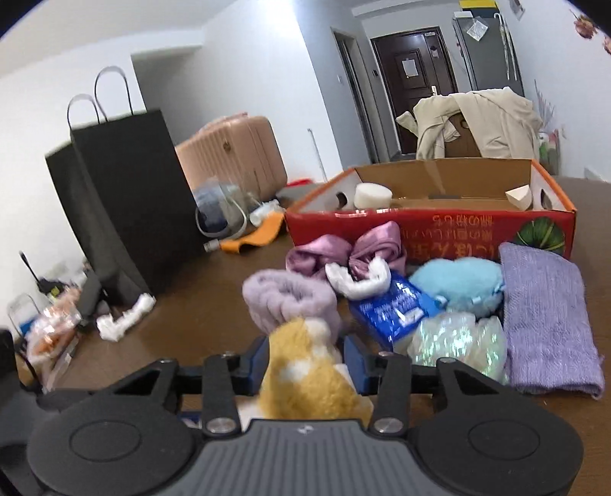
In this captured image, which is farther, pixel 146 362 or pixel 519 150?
pixel 519 150

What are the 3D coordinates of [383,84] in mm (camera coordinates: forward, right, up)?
(3741, 1240, 3110)

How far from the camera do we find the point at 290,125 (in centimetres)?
275.5

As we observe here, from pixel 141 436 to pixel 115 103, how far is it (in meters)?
3.108

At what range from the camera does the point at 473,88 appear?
78.25 inches

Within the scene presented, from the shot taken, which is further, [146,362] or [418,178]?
[418,178]

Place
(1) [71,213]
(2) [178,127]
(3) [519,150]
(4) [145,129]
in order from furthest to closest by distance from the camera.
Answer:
(2) [178,127] > (3) [519,150] > (4) [145,129] > (1) [71,213]

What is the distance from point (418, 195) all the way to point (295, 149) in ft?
9.105

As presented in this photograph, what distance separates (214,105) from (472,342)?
384.3cm

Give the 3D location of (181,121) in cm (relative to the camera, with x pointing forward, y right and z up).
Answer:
(343.2, -184.1, 226.1)

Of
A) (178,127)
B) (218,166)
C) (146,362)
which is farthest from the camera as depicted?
(178,127)

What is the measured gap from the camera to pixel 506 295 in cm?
18.0

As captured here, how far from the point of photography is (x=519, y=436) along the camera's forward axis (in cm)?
4.3

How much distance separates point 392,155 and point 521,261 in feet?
14.939

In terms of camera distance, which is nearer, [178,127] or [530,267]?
[530,267]

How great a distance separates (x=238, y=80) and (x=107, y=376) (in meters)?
3.409

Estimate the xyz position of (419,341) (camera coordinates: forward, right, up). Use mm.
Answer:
(154, 65, -39)

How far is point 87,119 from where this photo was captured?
169.8cm

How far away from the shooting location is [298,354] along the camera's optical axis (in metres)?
0.142

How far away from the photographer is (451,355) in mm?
135

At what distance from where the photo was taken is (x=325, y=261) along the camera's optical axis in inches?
11.34

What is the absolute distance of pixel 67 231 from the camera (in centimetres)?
183.0

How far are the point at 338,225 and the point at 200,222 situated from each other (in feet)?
1.381
